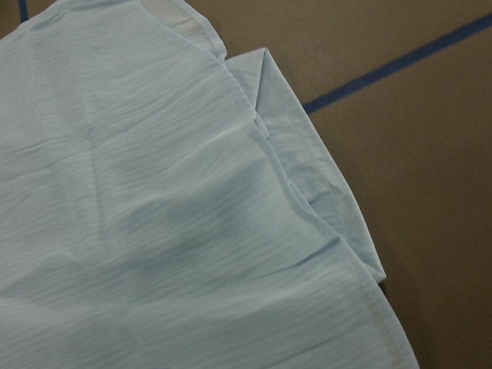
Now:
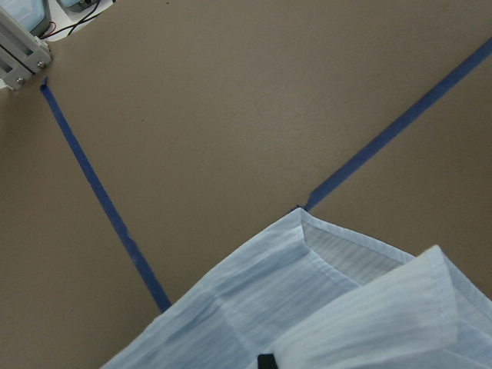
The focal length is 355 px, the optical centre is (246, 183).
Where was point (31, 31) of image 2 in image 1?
out of view
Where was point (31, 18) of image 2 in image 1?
out of view
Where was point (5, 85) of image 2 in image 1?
out of view
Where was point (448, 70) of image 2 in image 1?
[375, 62]
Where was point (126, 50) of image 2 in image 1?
out of view
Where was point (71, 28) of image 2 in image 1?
out of view
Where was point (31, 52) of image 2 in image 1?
out of view
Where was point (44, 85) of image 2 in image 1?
out of view
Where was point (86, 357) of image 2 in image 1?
out of view
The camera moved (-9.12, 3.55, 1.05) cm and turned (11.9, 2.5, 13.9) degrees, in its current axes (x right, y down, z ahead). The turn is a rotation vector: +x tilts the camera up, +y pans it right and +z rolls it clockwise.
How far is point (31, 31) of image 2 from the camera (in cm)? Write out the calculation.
Same point in image 1: out of view, so can't triangulate
Depth by eye ≈ 69.2 cm
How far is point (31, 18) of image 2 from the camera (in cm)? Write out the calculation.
Same point in image 1: out of view, so can't triangulate
Depth by eye ≈ 69.5 cm
